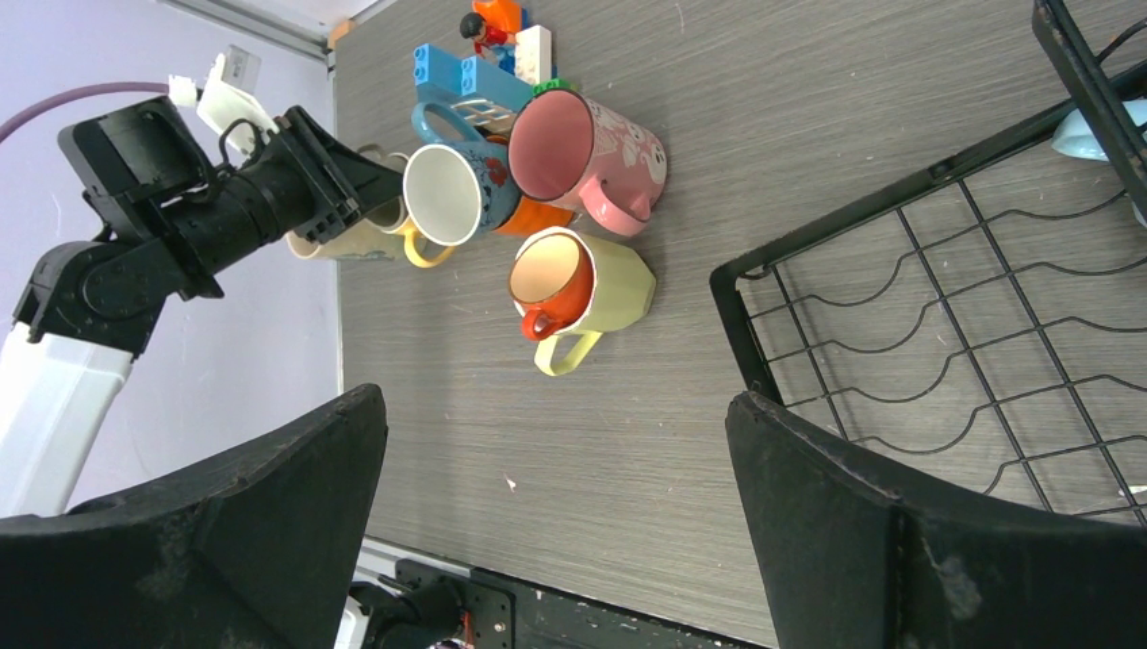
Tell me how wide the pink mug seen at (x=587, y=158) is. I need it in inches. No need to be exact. Close to 3in.
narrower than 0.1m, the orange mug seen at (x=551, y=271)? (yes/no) Yes
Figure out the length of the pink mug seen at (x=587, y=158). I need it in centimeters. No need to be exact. around 13cm
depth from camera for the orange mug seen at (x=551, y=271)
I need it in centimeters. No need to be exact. I'd estimate 44cm.
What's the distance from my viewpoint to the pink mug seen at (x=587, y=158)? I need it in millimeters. It's 421mm away.
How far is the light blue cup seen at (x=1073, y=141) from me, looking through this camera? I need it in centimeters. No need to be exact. Close to 30cm.
